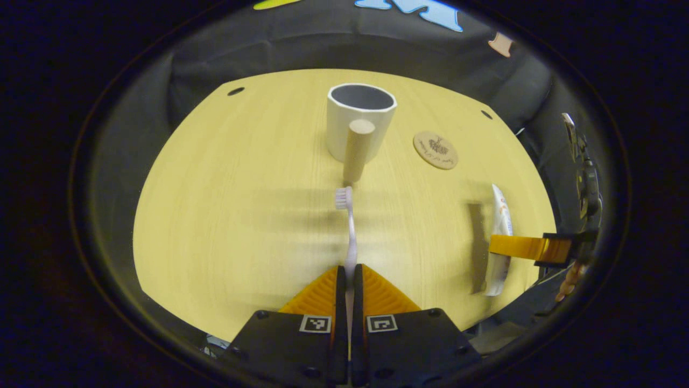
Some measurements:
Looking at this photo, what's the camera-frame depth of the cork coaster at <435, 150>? 0.269 m
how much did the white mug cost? can't tell from the photo
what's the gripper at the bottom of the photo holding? it's holding a white toothbrush by the handle.
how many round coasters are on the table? there's one round coaster.
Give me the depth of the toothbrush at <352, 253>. 0.146 m
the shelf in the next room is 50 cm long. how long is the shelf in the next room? the shelf is 50 cm long.
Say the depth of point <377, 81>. 0.388 m
